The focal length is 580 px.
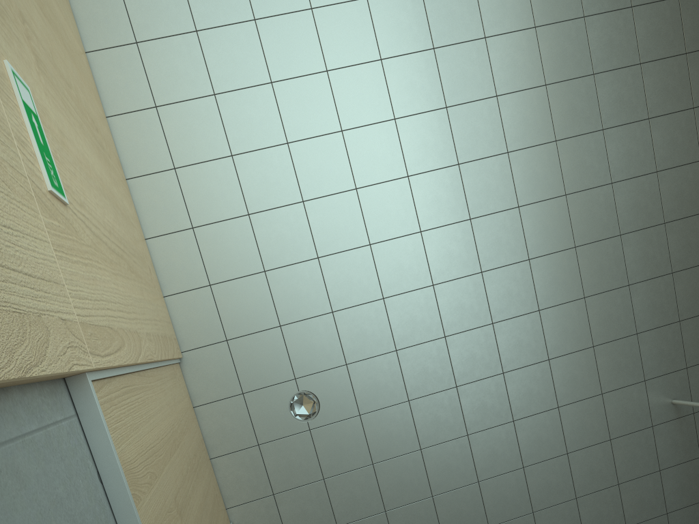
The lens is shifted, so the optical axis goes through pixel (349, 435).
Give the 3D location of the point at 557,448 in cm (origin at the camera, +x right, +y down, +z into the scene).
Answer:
(138, 9, 386)

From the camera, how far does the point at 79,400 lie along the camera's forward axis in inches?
53.9

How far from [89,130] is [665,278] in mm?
3472

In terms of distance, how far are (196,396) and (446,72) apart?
94.0 inches

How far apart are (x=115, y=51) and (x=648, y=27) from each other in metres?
3.15

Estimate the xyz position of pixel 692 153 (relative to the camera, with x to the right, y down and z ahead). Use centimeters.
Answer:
(220, -181, 372)

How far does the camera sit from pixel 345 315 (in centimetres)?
348

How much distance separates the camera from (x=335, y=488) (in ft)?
11.9

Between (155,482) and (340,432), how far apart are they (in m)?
1.87

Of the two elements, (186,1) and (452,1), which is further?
(452,1)

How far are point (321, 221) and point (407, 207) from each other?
53 cm

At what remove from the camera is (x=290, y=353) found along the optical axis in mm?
3456

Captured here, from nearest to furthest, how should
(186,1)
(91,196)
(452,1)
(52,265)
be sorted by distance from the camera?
(52,265)
(91,196)
(186,1)
(452,1)

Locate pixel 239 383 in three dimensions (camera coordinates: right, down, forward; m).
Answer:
(-0.65, -0.31, 3.43)

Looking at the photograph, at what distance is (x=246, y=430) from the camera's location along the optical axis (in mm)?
3477

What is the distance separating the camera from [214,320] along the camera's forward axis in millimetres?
3352

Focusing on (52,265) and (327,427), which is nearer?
(52,265)

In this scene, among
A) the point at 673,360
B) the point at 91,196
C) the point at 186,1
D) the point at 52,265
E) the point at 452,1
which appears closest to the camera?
the point at 52,265

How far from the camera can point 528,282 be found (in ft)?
12.0

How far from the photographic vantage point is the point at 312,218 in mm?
3368

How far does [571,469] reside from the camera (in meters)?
3.90

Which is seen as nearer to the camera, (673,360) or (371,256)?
(371,256)

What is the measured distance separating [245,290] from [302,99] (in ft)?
3.65
